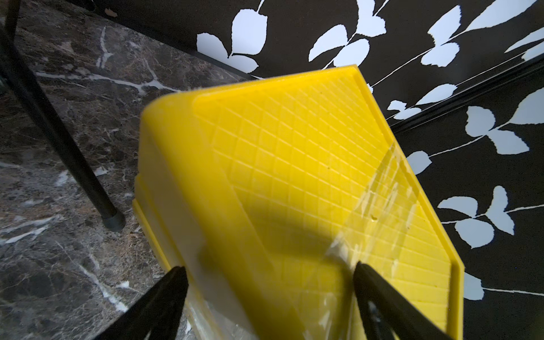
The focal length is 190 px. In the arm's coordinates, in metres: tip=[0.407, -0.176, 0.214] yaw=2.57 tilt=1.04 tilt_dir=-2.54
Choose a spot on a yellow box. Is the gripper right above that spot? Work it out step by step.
Yellow box: at (278, 189)
Going straight down, the gripper lands at: (267, 272)
Error right in the image ~ -0.007 m (as if seen from straight overhead; perspective puts the point's pixel right of the landing spot)
Error up in the image ~ 0.033 m
Image right, in the arm's axes = (cos(yaw), sin(yaw)) = (cos(2.57), sin(2.57)) = (-0.841, 0.541)
Image up, in the arm's axes = (-sin(yaw), cos(yaw)) = (-0.541, -0.841)
Move = error right * image right + error up * image up = -0.007 * (-0.841, 0.541) + 0.033 * (-0.541, -0.841) = (-0.012, -0.032) m
Target = tip + move = (0.407, -0.176) + (-0.012, -0.032) = (0.395, -0.208) m
Distance to move = sqrt((-0.012)**2 + (-0.032)**2) = 0.034 m
Lined up (within 0.02 m)? 0.034 >= 0.02, so no
